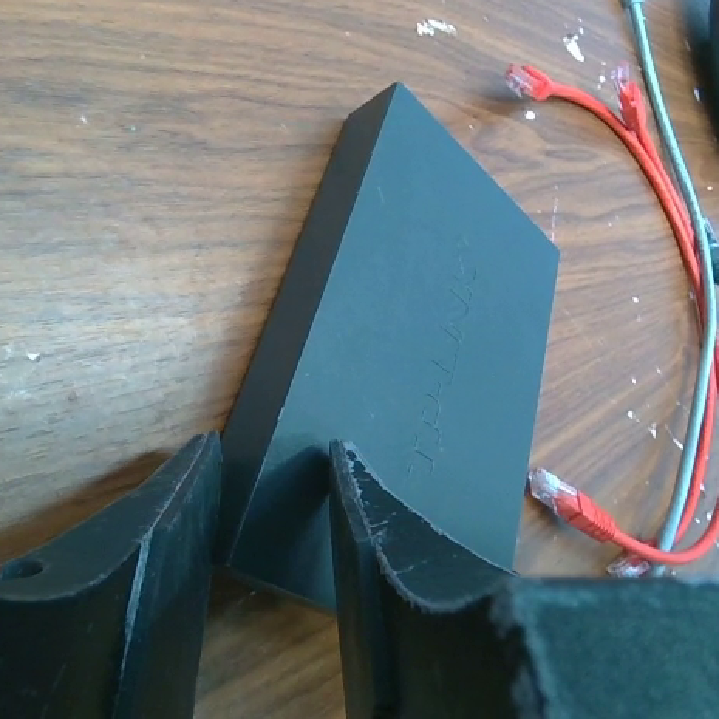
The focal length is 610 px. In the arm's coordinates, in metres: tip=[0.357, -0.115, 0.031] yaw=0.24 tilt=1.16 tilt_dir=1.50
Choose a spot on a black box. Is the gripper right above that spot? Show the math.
Black box: at (402, 344)
Spot straight below the gripper: (274, 452)
Gap right in the picture ~ 0.041 m
Gap up in the picture ~ 0.032 m
Picture right, in the arm's axes = (cos(yaw), sin(yaw)) = (cos(0.24), sin(0.24)) = (0.971, 0.238)
Picture up, in the arm's axes = (-sin(yaw), cos(yaw)) = (-0.238, 0.971)
Move = gap right * picture right + gap up * picture up = 0.041 * (0.971, 0.238) + 0.032 * (-0.238, 0.971) = (0.032, 0.041) m
New position = tip + move = (0.357, -0.115) + (0.032, 0.041) = (0.389, -0.074) m
Length of the move = sqrt(0.032**2 + 0.041**2) = 0.052 m
Lined up (within 0.02 m)? 0.052 >= 0.02, so no
